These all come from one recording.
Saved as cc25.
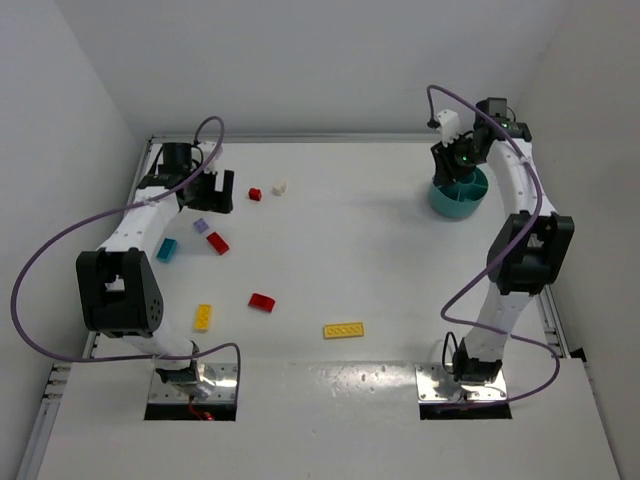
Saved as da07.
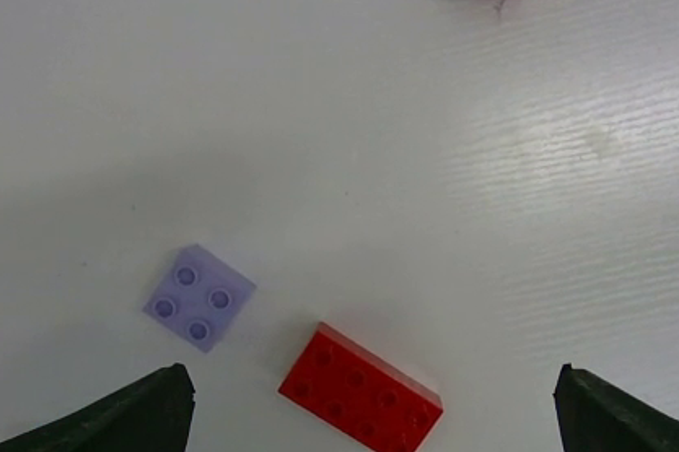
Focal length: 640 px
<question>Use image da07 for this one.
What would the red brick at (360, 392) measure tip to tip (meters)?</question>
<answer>0.063</answer>
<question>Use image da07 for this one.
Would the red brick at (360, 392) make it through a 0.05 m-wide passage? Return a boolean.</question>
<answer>true</answer>
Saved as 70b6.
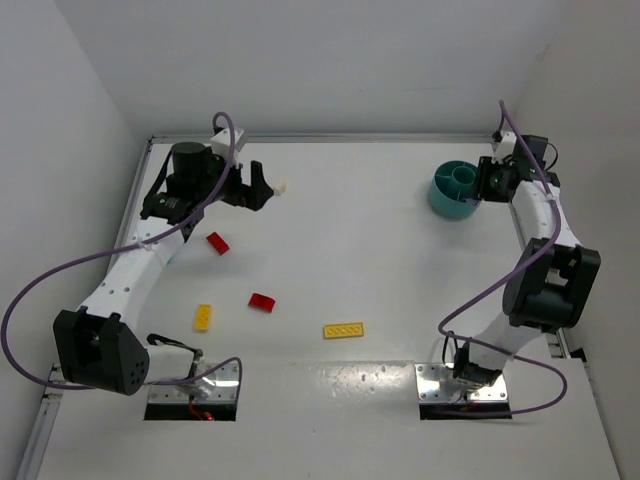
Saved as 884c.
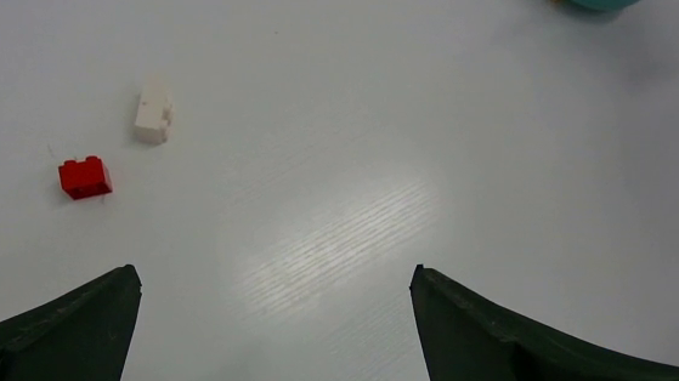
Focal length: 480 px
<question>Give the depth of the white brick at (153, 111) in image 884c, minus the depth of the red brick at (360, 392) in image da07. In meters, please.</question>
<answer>0.113</answer>
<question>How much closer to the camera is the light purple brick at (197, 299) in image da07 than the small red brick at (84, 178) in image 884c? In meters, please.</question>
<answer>0.100</answer>
